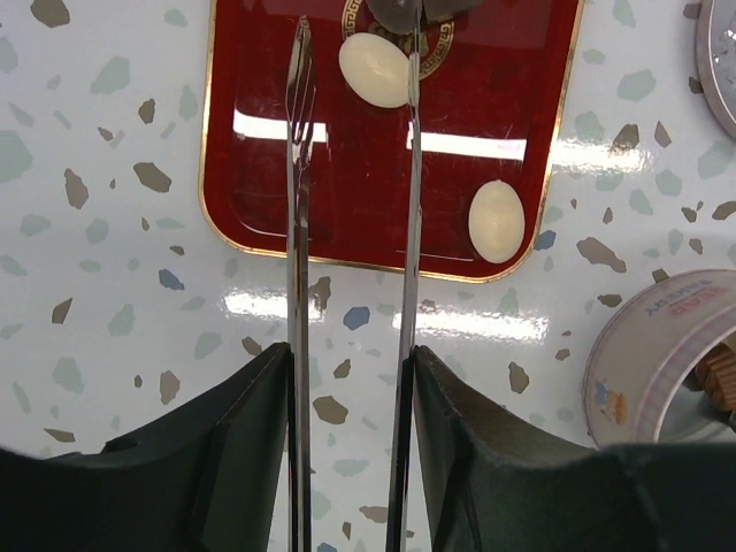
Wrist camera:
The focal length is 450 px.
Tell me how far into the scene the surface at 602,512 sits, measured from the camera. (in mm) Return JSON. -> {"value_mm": 35}
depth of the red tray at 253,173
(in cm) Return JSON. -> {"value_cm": 23.3}
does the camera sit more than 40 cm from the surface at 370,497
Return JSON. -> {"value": false}
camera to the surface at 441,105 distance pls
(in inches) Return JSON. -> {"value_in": 8.9}
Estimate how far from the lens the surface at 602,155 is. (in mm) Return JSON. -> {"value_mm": 232}
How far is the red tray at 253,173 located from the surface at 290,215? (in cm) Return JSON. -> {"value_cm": 2.9}
